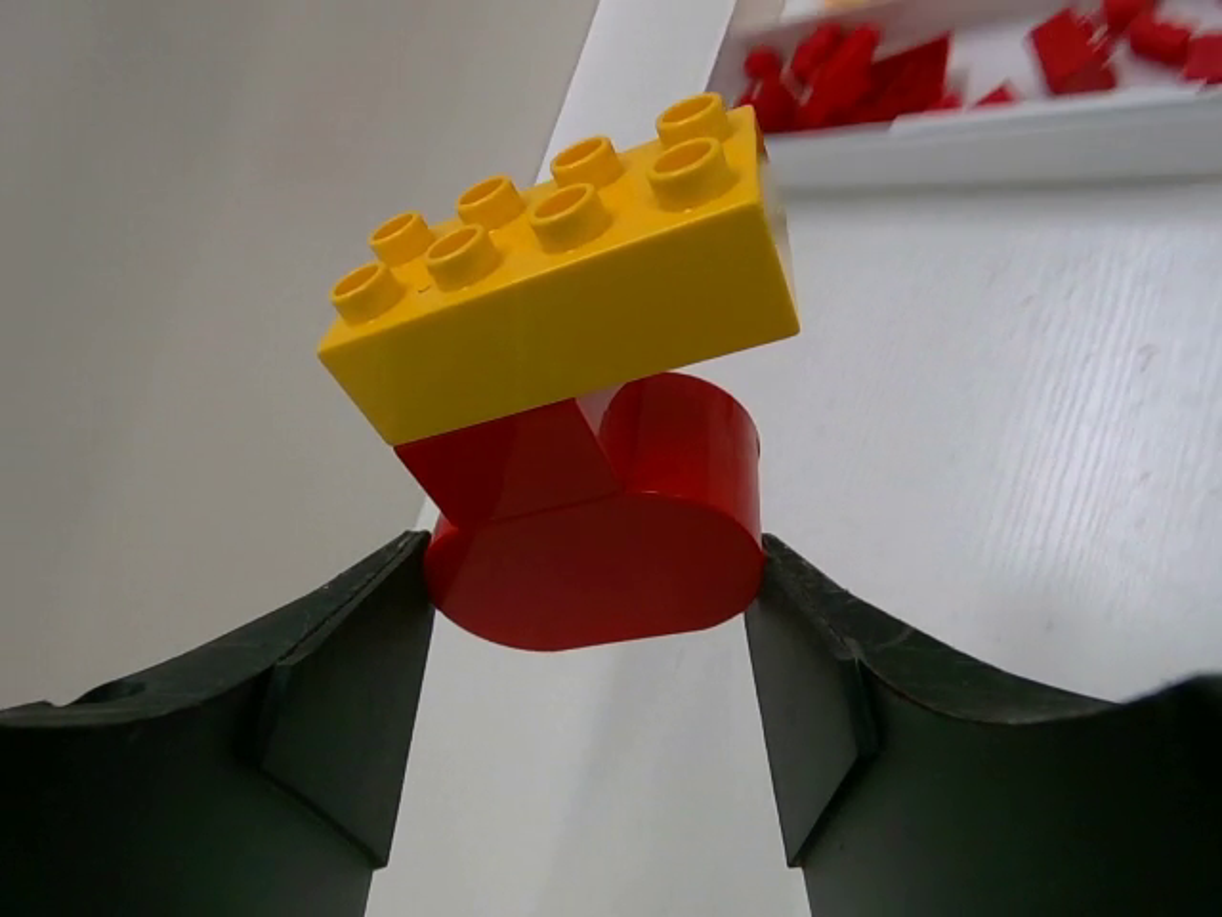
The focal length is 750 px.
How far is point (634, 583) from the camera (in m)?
0.131
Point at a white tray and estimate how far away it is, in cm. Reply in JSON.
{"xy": [1156, 128], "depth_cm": 28.1}
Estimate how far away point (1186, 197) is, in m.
0.297
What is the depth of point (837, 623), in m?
0.095
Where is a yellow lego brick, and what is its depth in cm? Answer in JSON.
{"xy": [638, 266], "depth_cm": 8.9}
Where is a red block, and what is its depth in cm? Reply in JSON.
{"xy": [655, 558], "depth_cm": 12.7}
